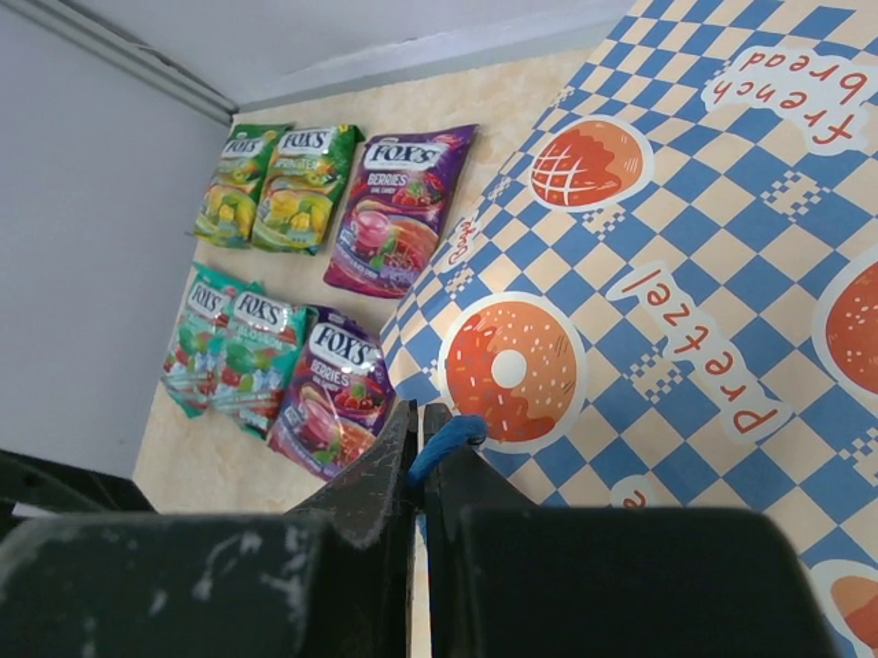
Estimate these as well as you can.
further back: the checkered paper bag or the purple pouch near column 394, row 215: The purple pouch.
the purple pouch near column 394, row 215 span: 157 millimeters.
